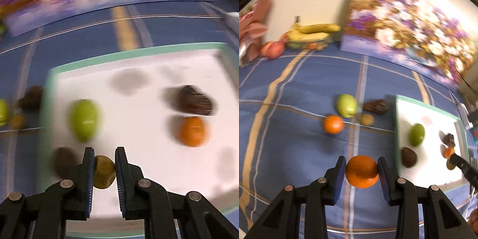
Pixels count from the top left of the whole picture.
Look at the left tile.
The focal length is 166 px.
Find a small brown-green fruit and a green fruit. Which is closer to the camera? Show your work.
Small brown-green fruit: at (103, 171), depth: about 11.2 cm
Green fruit: at (85, 120), depth: about 18.8 cm
Comparison: 11.2 < 18.8
Answer: small brown-green fruit
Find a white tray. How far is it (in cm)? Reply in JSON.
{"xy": [185, 174], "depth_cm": 16.3}
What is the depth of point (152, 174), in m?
0.172
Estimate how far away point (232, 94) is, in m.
0.191
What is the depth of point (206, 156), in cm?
16.6
